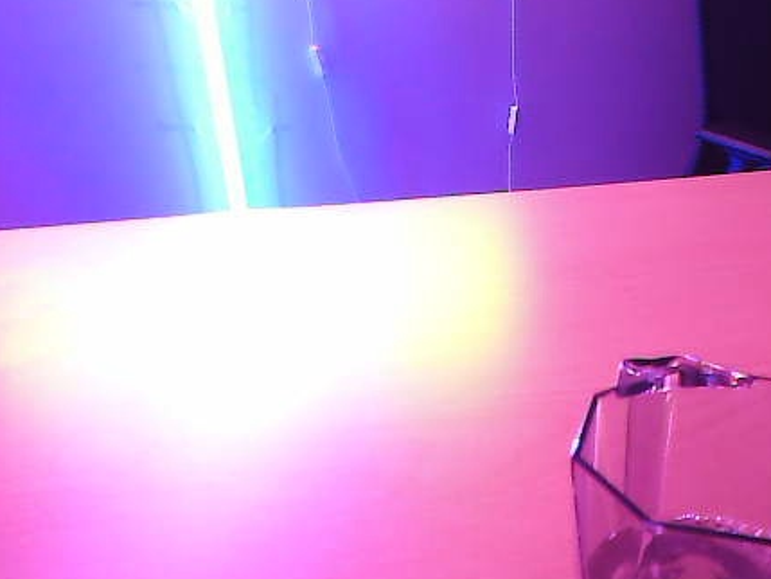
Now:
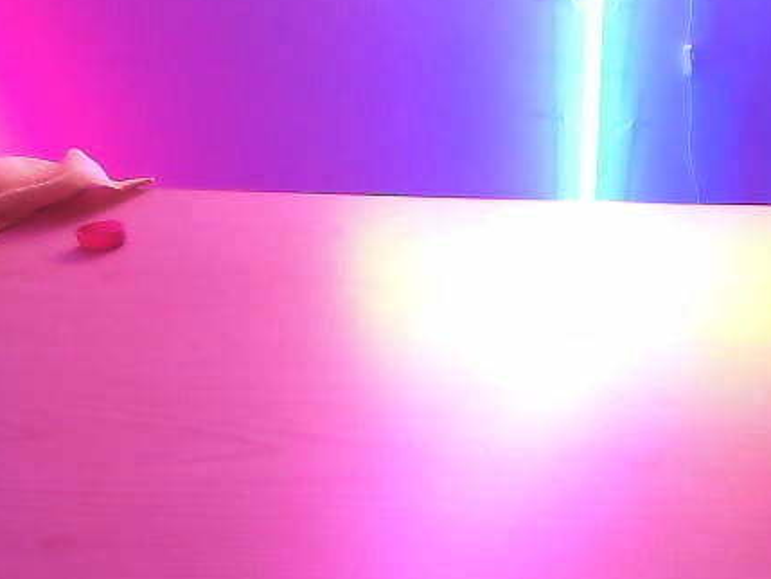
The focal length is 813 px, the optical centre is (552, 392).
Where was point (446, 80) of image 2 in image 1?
[46, 95]
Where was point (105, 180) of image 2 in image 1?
out of view
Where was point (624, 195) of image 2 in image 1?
[278, 201]
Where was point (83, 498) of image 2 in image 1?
out of view
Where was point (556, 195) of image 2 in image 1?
[202, 208]
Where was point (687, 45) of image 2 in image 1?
[313, 47]
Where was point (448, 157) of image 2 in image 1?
[65, 180]
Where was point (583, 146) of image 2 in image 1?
[223, 156]
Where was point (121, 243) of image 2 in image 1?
out of view
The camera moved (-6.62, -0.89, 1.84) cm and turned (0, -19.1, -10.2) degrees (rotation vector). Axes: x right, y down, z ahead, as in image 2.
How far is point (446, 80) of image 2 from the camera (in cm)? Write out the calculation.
In image 1: (46, 95)
Lens distortion: small
With the camera's turn undone = (46, 95) rotated by (0, 19.1, 10.2) degrees = (417, 78)
Disparity in x = 417 - 446 = -29 px
Pixels from centre = 417 - 552 = -135 px
Depth = (focal length * move right - pixels from centre * move ahead) / disparity = (813 * (-6.62) - (-135) * 1.84) / (-29) = (-5382.06 - (-248.4)) / (-29) = -5133.66 / (-29) = 177.0 cm
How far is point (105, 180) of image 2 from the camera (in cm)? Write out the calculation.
In image 1: out of view, so can't triangulate
Estimated depth: about 72.4 cm
